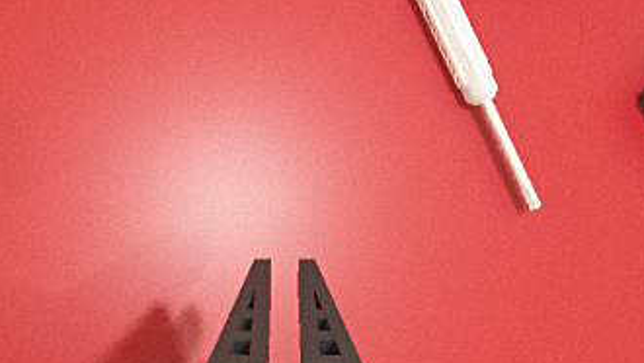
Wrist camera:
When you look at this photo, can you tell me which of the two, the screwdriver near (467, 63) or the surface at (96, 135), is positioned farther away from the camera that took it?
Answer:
screwdriver near (467, 63)
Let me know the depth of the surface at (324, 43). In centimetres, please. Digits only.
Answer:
24.7
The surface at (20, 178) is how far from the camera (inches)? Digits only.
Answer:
7.6
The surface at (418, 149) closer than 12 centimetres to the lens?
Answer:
no
